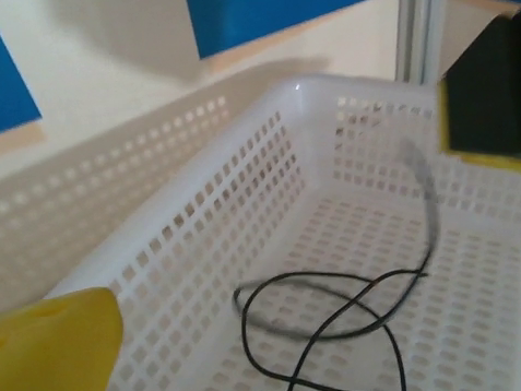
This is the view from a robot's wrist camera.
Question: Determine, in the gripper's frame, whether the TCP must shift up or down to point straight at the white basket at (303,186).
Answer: down

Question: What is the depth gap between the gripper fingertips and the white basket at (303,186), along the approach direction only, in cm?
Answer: 26.3 centimetres

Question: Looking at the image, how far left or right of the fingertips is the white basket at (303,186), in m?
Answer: 0.018 metres to the left

